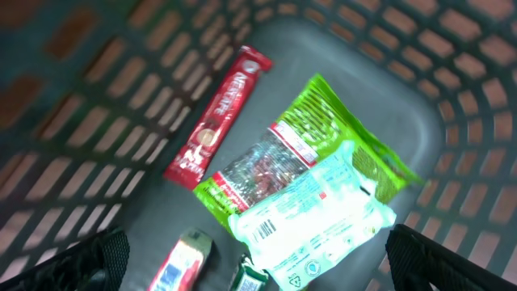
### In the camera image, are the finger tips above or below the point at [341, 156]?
The finger tips appear below the point at [341, 156] in the camera image.

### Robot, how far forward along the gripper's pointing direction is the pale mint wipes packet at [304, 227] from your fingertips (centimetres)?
Estimated 9.1cm.

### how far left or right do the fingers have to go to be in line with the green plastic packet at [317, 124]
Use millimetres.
56mm right.

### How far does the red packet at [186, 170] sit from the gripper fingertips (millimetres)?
Close to 176mm.

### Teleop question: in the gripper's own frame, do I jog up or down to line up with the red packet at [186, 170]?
It's down in the gripper's frame.

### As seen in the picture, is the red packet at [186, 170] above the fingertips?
Yes.

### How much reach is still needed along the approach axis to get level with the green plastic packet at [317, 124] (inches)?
It's 6.5in.

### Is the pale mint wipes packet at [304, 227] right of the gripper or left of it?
That's right.

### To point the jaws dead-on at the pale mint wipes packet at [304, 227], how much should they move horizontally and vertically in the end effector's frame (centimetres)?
Go 3.7cm right and 8.0cm down.

